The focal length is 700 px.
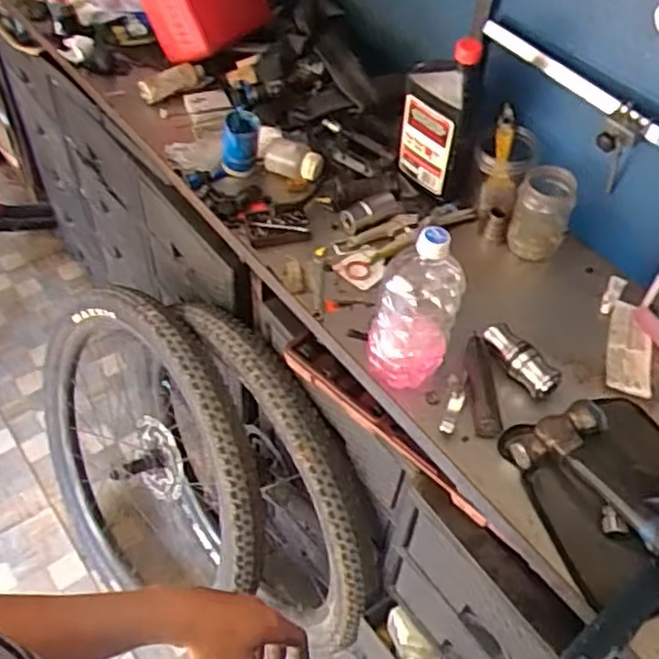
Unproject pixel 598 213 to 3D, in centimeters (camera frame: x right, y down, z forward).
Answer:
(37.6, -16.2, 97.6)

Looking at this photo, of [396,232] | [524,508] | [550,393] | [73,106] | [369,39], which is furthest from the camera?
[73,106]

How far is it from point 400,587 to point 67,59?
1045 millimetres

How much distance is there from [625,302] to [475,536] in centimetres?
37.3

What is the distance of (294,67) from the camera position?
1.109 meters

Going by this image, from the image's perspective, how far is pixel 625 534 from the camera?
716mm

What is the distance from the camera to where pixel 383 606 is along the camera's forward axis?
1090 mm

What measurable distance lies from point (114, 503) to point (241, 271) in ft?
2.430

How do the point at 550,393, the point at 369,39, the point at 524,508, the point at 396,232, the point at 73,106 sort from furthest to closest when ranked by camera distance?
the point at 73,106, the point at 369,39, the point at 396,232, the point at 550,393, the point at 524,508

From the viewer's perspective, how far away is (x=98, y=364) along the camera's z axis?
1726mm

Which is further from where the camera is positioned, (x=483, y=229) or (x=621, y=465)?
(x=483, y=229)

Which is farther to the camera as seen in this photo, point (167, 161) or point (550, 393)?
point (167, 161)

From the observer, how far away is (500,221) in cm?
98.3

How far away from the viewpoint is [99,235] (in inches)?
66.33

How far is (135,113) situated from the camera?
1.160 m

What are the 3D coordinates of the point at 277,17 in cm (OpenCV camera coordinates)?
(-9.0, -54.2, 121.4)

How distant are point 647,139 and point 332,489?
2.020ft

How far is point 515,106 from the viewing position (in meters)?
0.960

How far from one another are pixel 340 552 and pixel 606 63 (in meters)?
0.750

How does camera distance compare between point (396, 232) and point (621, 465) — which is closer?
point (621, 465)

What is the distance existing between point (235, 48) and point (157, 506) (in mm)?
950

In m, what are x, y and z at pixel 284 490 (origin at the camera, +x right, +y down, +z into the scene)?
(-0.086, 0.304, 1.318)

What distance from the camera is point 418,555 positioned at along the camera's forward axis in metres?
0.944
